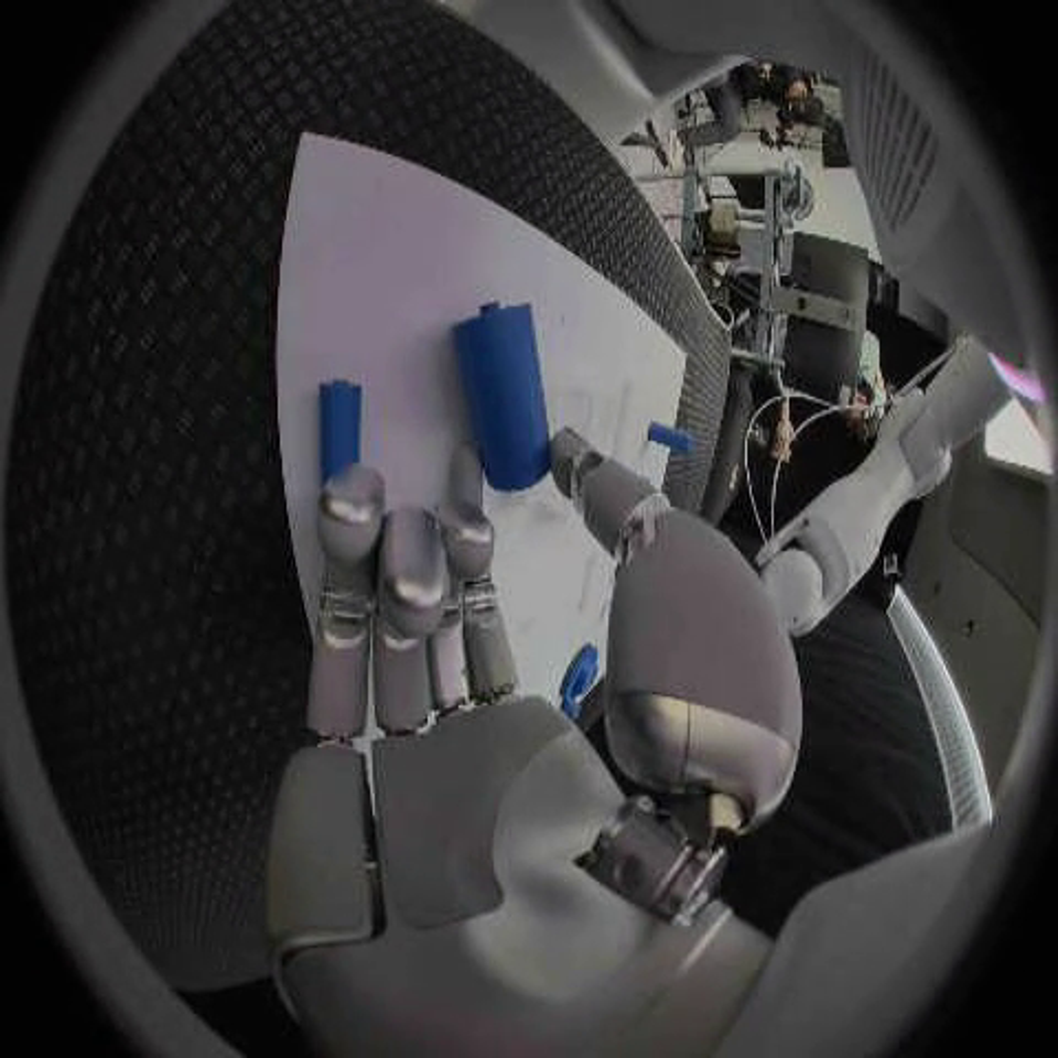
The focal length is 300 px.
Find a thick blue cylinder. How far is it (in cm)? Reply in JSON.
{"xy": [497, 347], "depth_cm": 10.6}
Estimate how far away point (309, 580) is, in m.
0.102
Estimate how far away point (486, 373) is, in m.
0.112
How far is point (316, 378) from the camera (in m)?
0.086
